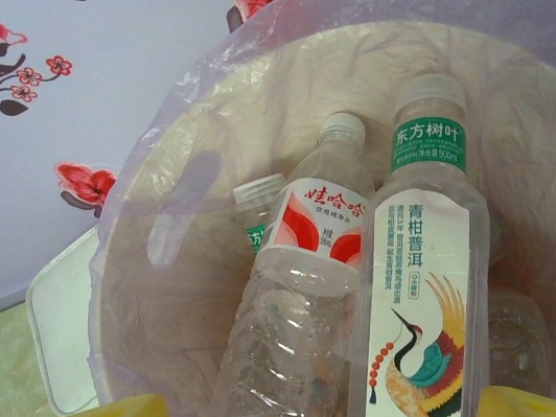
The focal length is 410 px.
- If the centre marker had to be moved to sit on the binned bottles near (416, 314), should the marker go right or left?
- right
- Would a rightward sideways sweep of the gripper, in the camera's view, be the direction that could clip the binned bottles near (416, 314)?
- yes
